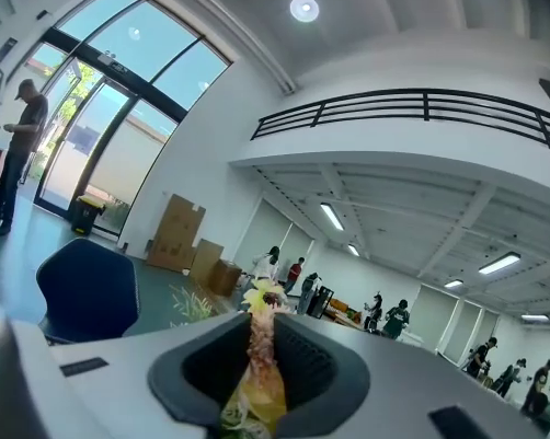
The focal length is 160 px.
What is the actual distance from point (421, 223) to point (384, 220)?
0.734 meters

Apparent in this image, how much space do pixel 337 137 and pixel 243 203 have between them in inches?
101.41

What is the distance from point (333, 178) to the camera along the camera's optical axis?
2.496 metres

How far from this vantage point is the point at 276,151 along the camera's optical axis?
92.99 inches

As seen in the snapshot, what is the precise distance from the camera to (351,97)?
2.090 metres

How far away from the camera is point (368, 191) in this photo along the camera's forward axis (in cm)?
245.5

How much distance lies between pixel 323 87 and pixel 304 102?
52.5cm

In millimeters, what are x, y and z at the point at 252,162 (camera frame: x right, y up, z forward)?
(-397, 1031, 2919)

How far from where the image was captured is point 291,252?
18.282ft

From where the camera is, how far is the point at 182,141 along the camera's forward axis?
2.645 m

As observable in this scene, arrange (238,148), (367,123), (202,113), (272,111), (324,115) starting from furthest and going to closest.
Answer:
1. (272,111)
2. (238,148)
3. (202,113)
4. (324,115)
5. (367,123)

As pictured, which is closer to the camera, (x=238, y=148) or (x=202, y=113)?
(x=202, y=113)

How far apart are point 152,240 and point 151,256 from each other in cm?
30.9

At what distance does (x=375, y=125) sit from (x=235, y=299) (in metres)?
3.922

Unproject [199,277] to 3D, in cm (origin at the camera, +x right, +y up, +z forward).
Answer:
(-162.3, -123.9, 323.7)

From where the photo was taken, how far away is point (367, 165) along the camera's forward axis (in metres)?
1.993

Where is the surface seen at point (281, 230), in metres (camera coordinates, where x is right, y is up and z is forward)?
(0.183, -0.328, 4.985)

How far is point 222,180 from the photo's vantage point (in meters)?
3.335

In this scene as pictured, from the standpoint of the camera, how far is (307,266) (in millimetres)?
6086

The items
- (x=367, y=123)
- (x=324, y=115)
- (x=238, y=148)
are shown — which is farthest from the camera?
(x=238, y=148)

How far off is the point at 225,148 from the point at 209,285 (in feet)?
9.751

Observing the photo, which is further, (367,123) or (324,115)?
(324,115)

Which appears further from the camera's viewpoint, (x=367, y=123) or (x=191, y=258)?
(x=191, y=258)
